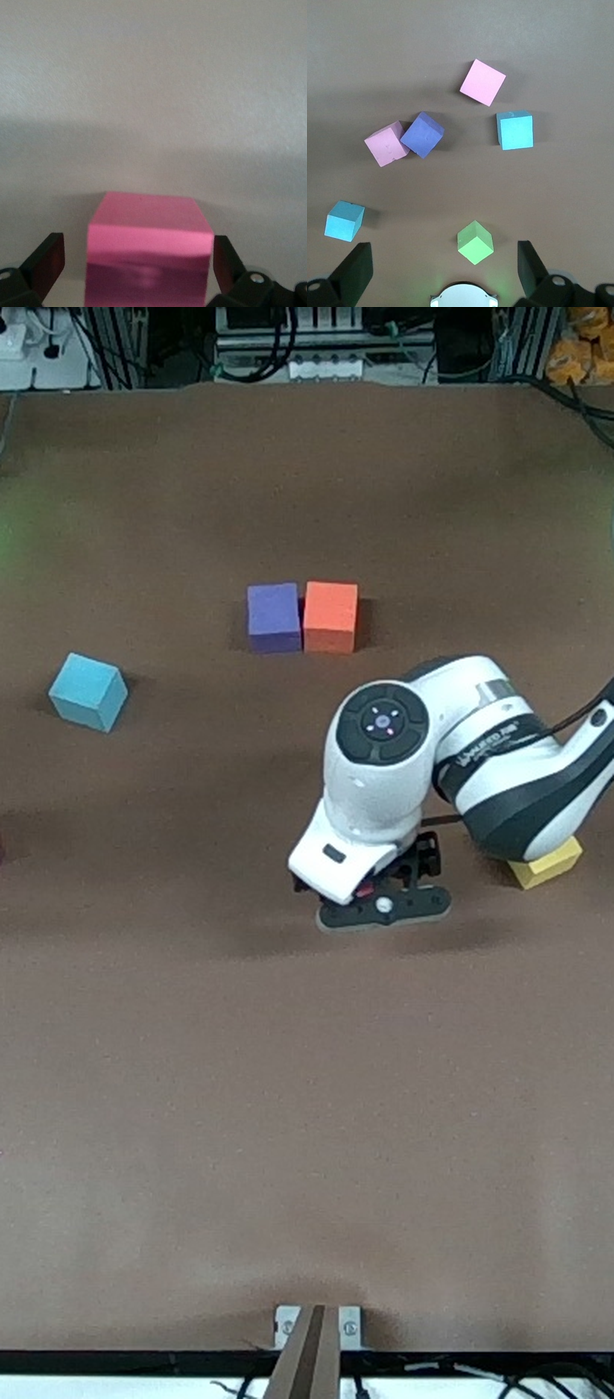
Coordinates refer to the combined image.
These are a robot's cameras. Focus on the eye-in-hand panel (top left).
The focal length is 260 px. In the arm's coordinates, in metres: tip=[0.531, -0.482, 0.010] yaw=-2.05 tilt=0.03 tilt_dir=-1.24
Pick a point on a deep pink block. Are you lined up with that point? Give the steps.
Deep pink block: at (149, 252)
Going straight down, the gripper lands at: (139, 248)
Gap right in the image ≈ 0.007 m
Gap up in the image ≈ 0.018 m
Image right, in the arm's axes = (cos(yaw), sin(yaw)) = (cos(-2.05), sin(-2.05)) = (-0.461, -0.887)
Image up, in the arm's axes = (-sin(yaw), cos(yaw)) = (0.887, -0.461)
Move = gap right × image right + gap up × image up = 0.007 × (-0.461, -0.887) + 0.018 × (0.887, -0.461) = (0.013, -0.015) m
New position = tip + move = (0.531, -0.482) + (0.013, -0.015) = (0.544, -0.497) m
Distance to move = √(0.013² + (-0.015)²) = 0.01985 m
Lined up (within 0.02 m)? 0.01985 < 0.02, so yes
